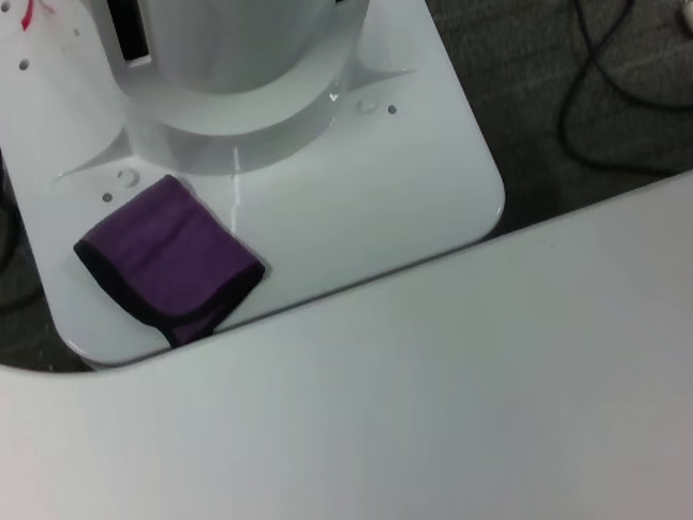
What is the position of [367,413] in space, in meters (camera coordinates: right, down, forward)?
(0.005, 0.036, 0.210)

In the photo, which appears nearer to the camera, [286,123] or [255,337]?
[255,337]

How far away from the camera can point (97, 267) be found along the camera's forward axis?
69.9cm

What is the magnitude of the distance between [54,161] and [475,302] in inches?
23.32

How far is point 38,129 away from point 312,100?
242 millimetres

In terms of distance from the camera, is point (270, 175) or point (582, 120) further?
point (582, 120)

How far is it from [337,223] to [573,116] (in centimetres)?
46.2

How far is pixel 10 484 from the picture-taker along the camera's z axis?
0.198m

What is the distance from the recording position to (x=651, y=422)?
217 mm

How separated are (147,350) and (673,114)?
73.8 cm

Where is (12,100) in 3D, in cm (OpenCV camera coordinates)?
(-28.3, -13.5, 74.8)

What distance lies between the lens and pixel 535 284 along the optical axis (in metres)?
0.222

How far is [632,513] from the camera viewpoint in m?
0.211

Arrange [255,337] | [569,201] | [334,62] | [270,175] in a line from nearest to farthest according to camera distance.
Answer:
[255,337] < [334,62] < [270,175] < [569,201]

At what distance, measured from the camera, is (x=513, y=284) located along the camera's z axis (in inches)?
8.73

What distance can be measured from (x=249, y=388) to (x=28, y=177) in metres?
0.589

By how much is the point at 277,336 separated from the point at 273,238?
21.21 inches

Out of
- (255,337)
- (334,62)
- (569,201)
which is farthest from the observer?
(569,201)

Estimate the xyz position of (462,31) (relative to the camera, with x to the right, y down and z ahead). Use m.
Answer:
(0.144, -0.284, 1.106)

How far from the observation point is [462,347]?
0.710 ft

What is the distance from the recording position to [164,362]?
0.683 feet

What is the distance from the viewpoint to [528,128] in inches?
42.62

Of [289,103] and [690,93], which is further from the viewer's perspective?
[690,93]
